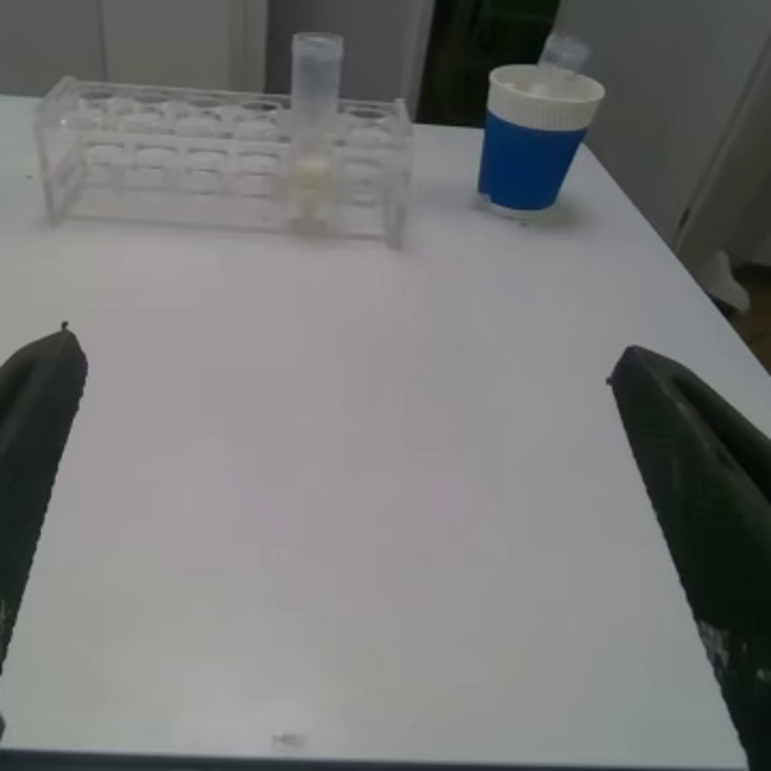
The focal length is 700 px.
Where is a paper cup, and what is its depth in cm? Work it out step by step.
Location: (545, 99)
Edge pixels: (531, 210), (549, 69)
Size in the image = sqrt((549 - 531)**2 + (210 - 69)**2) = 142 px
Physical size ~ 9.7 cm
Distance from the camera = focal length * physical size / size in the image = 700 * 9.7 / 142 = 47.8 cm
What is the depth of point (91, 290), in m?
0.41
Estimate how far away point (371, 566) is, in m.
0.27
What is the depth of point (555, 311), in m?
0.42
